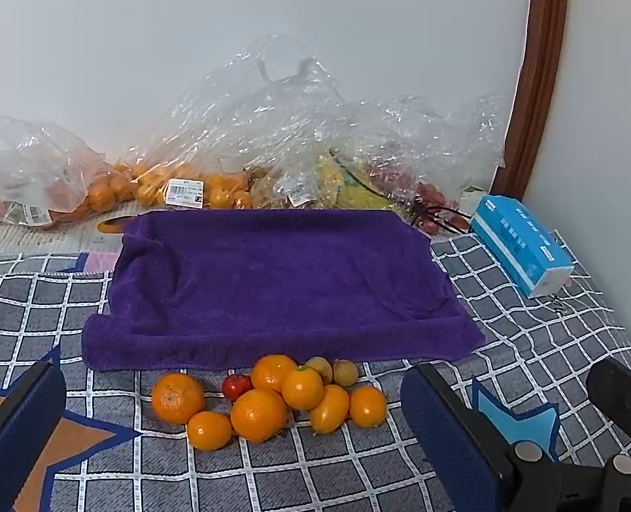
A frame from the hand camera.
If I'm looking through this camera, how far away is pixel <20, 445>? Tell me briefly.

64 millimeters, roughly.

I'd like the distance from the camera to pixel <410, 293>. Answer in a sentence.

I'd say 459 millimeters.

How far apart are pixel <380, 294> and pixel <20, 445> in real space, point to point? Tell me briefly.

Straight line: 409 millimeters.

Pick the nearer of pixel <57, 180> and pixel <89, 373>. Answer in a sentence.

Pixel <89, 373> is nearer the lens.

Camera distance of pixel <29, 95>? Tell me briefly.

Approximately 450 millimeters.

Need depth of pixel <380, 294> from the camera. Answer in a sentence.

The camera is 449 millimeters from pixel <380, 294>.

